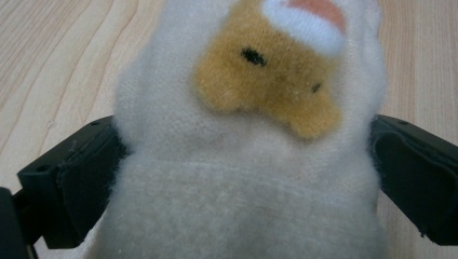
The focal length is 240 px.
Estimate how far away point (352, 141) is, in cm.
7.1
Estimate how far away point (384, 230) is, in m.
0.083
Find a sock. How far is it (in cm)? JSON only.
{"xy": [243, 124], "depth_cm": 6.5}
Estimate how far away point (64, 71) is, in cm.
11.1
